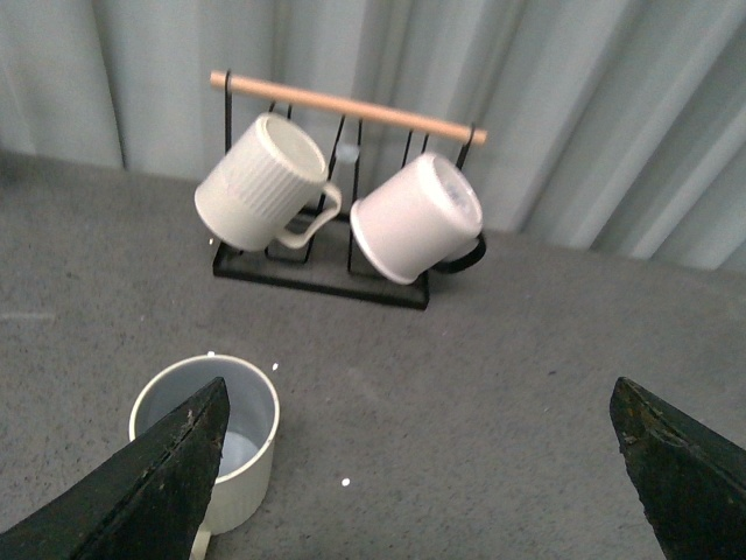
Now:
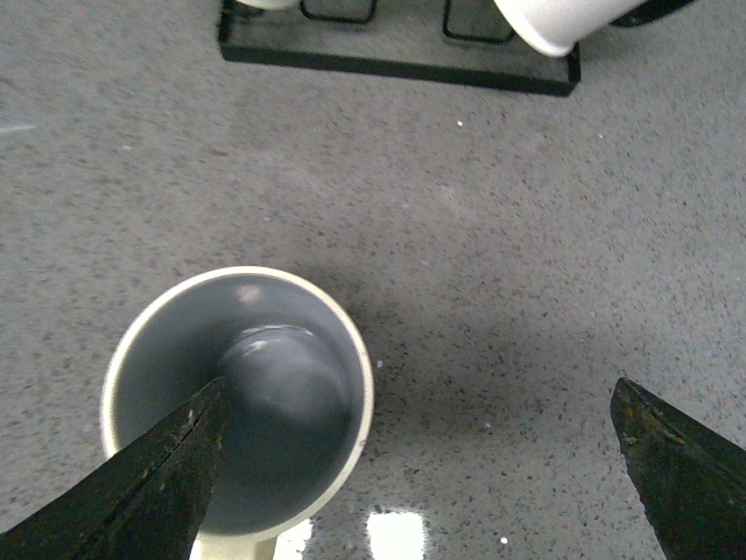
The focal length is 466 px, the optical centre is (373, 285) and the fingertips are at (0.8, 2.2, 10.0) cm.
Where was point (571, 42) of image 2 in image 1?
[414, 277]
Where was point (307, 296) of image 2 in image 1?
[256, 388]
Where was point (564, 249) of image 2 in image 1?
[419, 396]
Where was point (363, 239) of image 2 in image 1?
[287, 382]
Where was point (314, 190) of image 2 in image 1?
[259, 351]
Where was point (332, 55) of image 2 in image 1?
[280, 278]
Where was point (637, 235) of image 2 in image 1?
[467, 391]
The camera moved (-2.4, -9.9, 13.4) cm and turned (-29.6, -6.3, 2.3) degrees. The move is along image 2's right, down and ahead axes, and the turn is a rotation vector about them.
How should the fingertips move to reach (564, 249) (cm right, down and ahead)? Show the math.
Match in image 1: (419, 396)
Lens distortion: small
Without the rotation = (419, 396) rotated by (29.6, 6.3, -2.3) degrees = (473, 146)
Parallax in y = 146 − 249 = -103 px
Pixels from centre = 146 − 285 = -139 px
Depth = (focal length × move down − pixels from centre × move ahead) ÷ parallax = (466 × (-9.9) − (-139) × 13.4) ÷ (-103) = (-4613.4 − (-1862.6)) ÷ (-103) = -2750.8 ÷ (-103) = 26.7 cm
Right of the camera = (x − centre x) × depth ÷ focal length = (564 − 373) × 26.7 ÷ 466 = 10.9 cm
Down from the camera = (y − centre y) × depth ÷ focal length = (249 − 285) × 26.7 ÷ 466 = -2.1 cm
From the fingertips = (right, down, depth) − fingertips = (10.9, -2.1, 26.7) − (0.8, 2.2, 10.0) = (10.1, -4.3, 16.7) cm
Is that point where the fingertips would close? no
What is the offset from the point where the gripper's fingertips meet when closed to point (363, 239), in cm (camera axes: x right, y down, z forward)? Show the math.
Match in image 1: (287, 382)
Lens distortion: small
Without the rotation = (287, 382) rotated by (29.6, 6.3, -2.3) degrees = (338, 138)
Parallax in y = 138 − 239 = -101 px
Pixels from centre = 138 − 285 = -147 px
Depth = (focal length × move down − pixels from centre × move ahead) ÷ parallax = (466 × (-9.9) − (-147) × 13.4) ÷ (-101) = (-4613.4 − (-1969.8)) ÷ (-101) = -2643.6 ÷ (-101) = 26.2 cm
Right of the camera = (x − centre x) × depth ÷ focal length = (363 − 373) × 26.2 ÷ 466 = -0.6 cm
Down from the camera = (y − centre y) × depth ÷ focal length = (239 − 285) × 26.2 ÷ 466 = -2.6 cm
From the fingertips = (right, down, depth) − fingertips = (-0.6, -2.6, 26.2) − (0.8, 2.2, 10.0) = (-1.4, -4.8, 16.2) cm
Is that point where the fingertips would close? no
